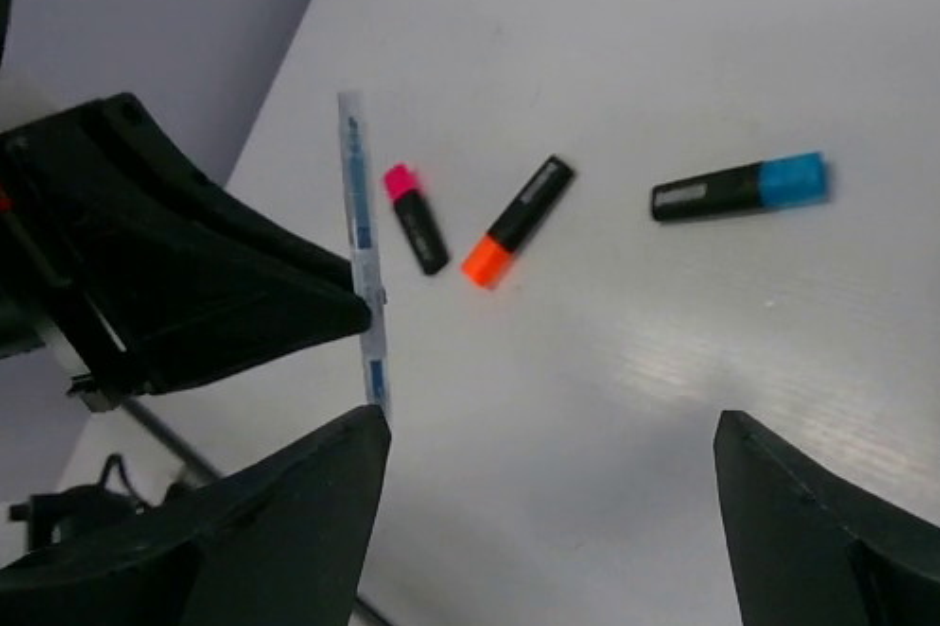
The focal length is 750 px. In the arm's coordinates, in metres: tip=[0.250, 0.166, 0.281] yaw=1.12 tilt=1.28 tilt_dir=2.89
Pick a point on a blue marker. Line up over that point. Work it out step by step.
Blue marker: pixel (360, 220)
Spot straight below the gripper: (861, 530)
Error right in the image ≈ -0.100 m
Error up in the image ≈ 0.088 m
Image right, in the arm's axes = (cos(yaw), sin(yaw)) = (cos(1.12), sin(1.12)) = (0.436, 0.900)
Image up, in the arm's axes = (-sin(yaw), cos(yaw)) = (-0.900, 0.436)
Move = error right * image right + error up * image up = -0.100 * (0.436, 0.900) + 0.088 * (-0.900, 0.436) = (-0.123, -0.052) m
Goal = tip + move = (0.250, 0.166) + (-0.123, -0.052) = (0.127, 0.114) m
Distance to move = sqrt((-0.123)^2 + (-0.052)^2) = 0.134 m
Lined up before moving (within 0.02 m)? 0.134 >= 0.02, so no
